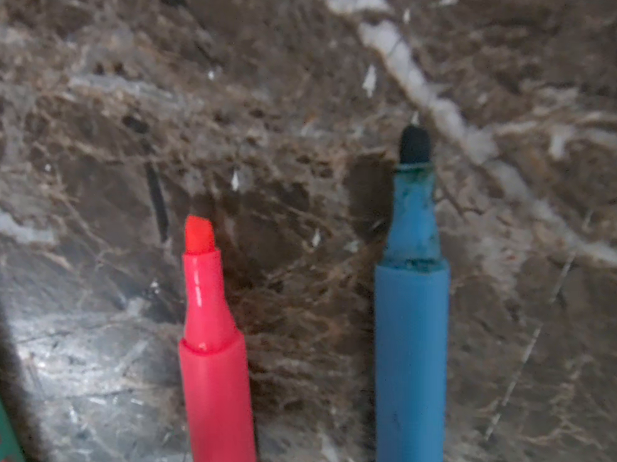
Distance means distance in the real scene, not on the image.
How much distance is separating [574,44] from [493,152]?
0.02 metres

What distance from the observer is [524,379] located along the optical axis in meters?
0.11

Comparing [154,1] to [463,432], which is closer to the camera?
[154,1]

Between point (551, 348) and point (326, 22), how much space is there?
0.09 m

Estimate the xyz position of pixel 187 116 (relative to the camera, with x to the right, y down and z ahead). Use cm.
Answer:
(-2.6, -2.2, 8.9)

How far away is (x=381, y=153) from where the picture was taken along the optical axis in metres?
0.10

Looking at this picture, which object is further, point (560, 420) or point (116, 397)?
point (560, 420)

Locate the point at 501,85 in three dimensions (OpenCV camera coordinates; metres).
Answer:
(0.038, -0.027, 0.099)

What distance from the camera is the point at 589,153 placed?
10.5 centimetres

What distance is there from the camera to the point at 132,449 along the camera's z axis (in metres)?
0.10

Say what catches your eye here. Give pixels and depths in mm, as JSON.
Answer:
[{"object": "blue pen", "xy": [411, 388], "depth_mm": 94}, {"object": "bare red pen", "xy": [219, 420], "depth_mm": 85}]

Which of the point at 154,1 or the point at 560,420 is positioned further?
the point at 560,420

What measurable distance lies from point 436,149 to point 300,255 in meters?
0.04

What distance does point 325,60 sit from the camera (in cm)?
9.2

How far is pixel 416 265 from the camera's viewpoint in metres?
0.09

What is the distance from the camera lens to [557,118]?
0.337 feet

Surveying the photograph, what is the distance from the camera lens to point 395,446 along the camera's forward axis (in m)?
0.10
